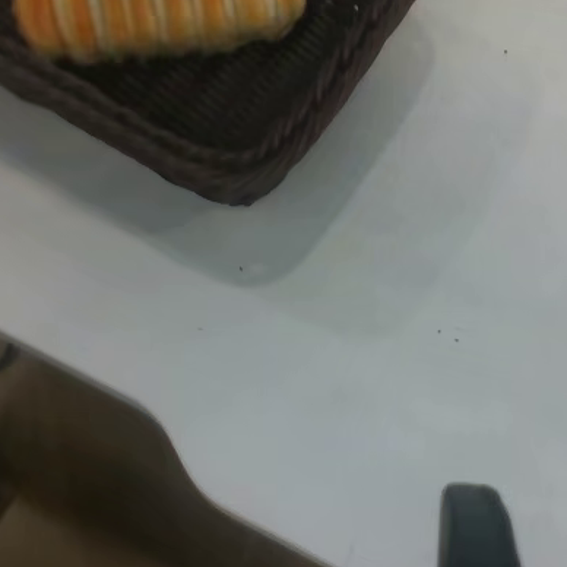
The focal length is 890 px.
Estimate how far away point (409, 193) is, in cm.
48.0
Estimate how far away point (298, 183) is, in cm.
48.0
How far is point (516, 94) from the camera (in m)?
0.51
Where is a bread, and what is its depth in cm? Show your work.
Pixel: (157, 8)
Endpoints: (15, 16), (301, 16)
Size in the image = 301 - 15 = 286 px
Actual size ≈ 14.6 cm
Depth = focal length × actual size / size in the image = 890 × 14.6 / 286 = 45.4 cm
